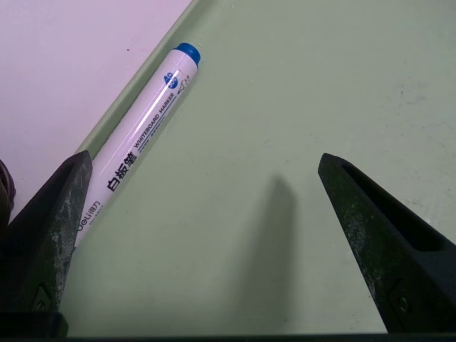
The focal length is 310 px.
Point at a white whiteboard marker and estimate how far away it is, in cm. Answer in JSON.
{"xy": [123, 147], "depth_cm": 13.6}
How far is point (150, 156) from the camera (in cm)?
15.0
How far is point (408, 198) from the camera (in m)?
0.144
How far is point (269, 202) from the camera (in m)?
0.144
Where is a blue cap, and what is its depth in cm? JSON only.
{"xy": [184, 48], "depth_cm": 14.7}
